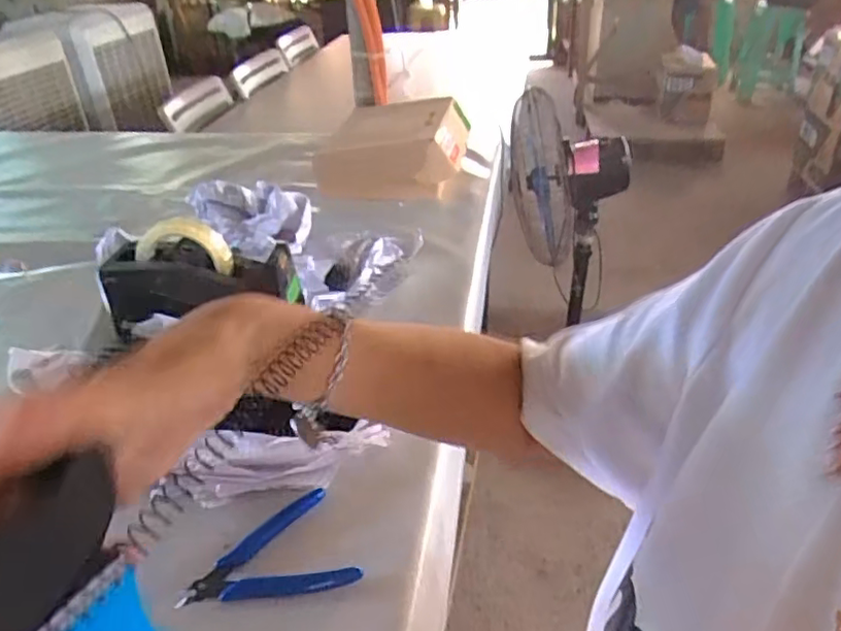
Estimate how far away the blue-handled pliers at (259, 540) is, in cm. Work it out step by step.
Edge pixels: (175, 606), (362, 571)
Physical span parallel to the image plane ≈ 14.2 cm
Span in the image = sqrt((362 - 175)^2 + (606 - 571)^2) = 190 px
Focal length ≈ 630 px
Depth = focal length * physical span / span in the image = 630 * 14.2 / 190 = 47.1 cm
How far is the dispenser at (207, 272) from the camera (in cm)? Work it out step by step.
Edge pixels: (102, 291), (288, 248)
Physical span parallel to the image plane ≈ 21.8 cm
Span in the image = sqrt((288 - 102)^2 + (291 - 248)^2) = 191 px
Depth = focal length * physical span / span in the image = 630 * 21.8 / 191 = 71.9 cm
